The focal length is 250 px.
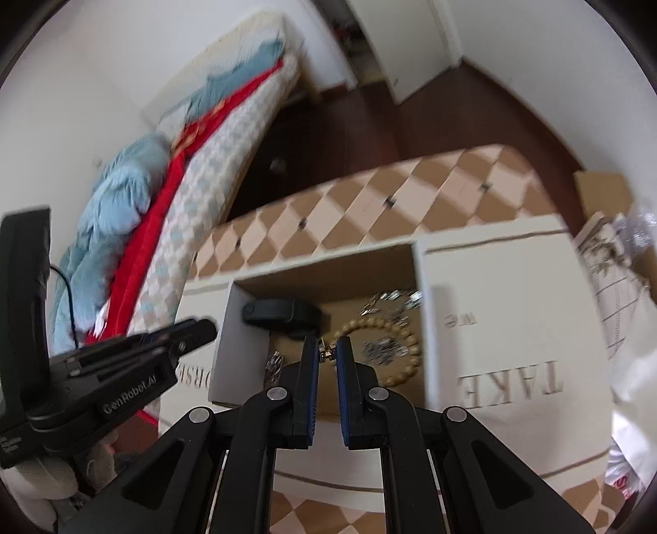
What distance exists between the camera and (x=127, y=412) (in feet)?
0.227

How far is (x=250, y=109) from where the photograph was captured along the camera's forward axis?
2.667ft

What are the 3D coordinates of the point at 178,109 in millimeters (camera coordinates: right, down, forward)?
(-1241, -1415, 1491)

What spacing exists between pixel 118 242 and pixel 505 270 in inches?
36.60

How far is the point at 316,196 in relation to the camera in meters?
0.353

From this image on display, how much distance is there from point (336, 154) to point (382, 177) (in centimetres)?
100.3

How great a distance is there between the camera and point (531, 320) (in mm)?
164

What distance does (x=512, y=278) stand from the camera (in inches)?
7.40

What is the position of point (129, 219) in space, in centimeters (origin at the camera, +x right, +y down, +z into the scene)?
(-58.8, -17.7, 57.3)

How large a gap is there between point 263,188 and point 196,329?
1320 mm

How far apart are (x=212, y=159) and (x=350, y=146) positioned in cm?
75.9

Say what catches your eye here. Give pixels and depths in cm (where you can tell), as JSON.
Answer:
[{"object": "bead bracelet", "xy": [406, 336]}, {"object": "box", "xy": [242, 353], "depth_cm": 23.2}, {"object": "small gold earring", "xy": [327, 352]}]

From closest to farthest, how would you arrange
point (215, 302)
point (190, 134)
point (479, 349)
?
point (479, 349), point (215, 302), point (190, 134)

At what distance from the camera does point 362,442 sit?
0.216 ft

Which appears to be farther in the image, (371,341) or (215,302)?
(215,302)

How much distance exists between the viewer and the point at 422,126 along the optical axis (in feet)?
3.337

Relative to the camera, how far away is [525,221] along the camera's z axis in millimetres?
201

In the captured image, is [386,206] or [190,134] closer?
[386,206]
